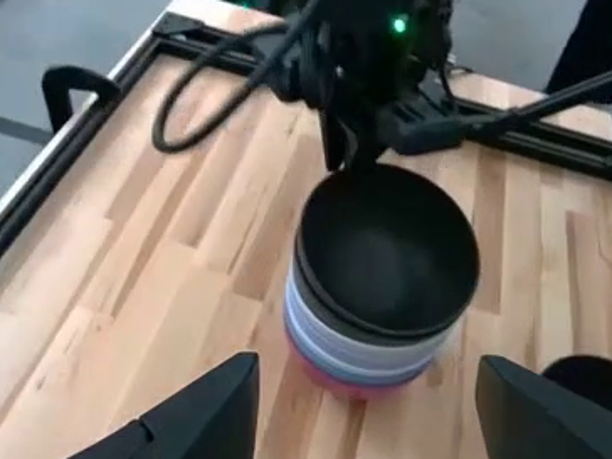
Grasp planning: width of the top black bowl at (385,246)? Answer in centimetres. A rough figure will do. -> About 14 cm across.
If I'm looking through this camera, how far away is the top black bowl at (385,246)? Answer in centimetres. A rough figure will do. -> I'd say 42 cm.
